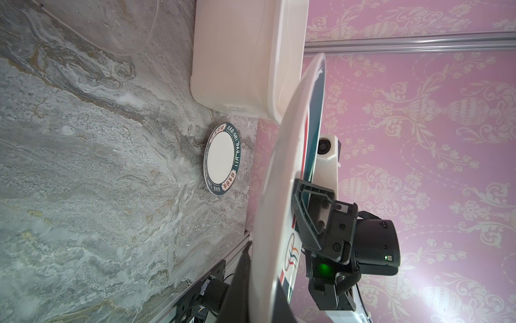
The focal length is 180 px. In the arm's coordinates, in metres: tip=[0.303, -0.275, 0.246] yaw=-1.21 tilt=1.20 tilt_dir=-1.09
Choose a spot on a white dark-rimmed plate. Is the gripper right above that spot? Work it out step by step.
White dark-rimmed plate: pixel (221, 165)
Spot straight below the gripper: (22, 183)
Offset right in the image ≈ 0.332 m
Offset up in the image ≈ -0.107 m (measured in the arm's xy plane; from this camera angle, the point appears above the landing spot)
Image right, in the arm's axes = (cos(yaw), sin(yaw)) = (cos(-1.21), sin(-1.21)) = (0.353, -0.936)
Image up, in the arm's axes = (-sin(yaw), cos(yaw)) = (0.936, 0.353)
Move = offset right · image right + offset up · image up = 0.332 · (0.353, -0.936) + (-0.107) · (0.936, 0.353) = (0.017, -0.349) m
Target = tip + move = (0.303, -0.275) + (0.017, -0.349) = (0.320, -0.624) m
Length of the move = √(0.017² + (-0.349)²) = 0.349 m
Lined up (within 0.02 m)? 0.349 ≥ 0.02, so no
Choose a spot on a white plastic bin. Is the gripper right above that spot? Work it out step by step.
White plastic bin: pixel (248, 34)
Spot straight below the gripper: (22, 183)
Offset right in the image ≈ 0.255 m
Offset up in the image ≈ 0.157 m
Image right, in the arm's axes = (cos(yaw), sin(yaw)) = (cos(-1.21), sin(-1.21)) = (0.353, -0.936)
Image up, in the arm's axes = (-sin(yaw), cos(yaw)) = (0.936, 0.353)
Move = offset right · image right + offset up · image up = 0.255 · (0.353, -0.936) + 0.157 · (0.936, 0.353) = (0.237, -0.183) m
Target = tip + move = (0.303, -0.275) + (0.237, -0.183) = (0.540, -0.458) m
Length of the move = √(0.237² + (-0.183)²) = 0.299 m
Lined up (within 0.02 m)? 0.299 ≥ 0.02, so no
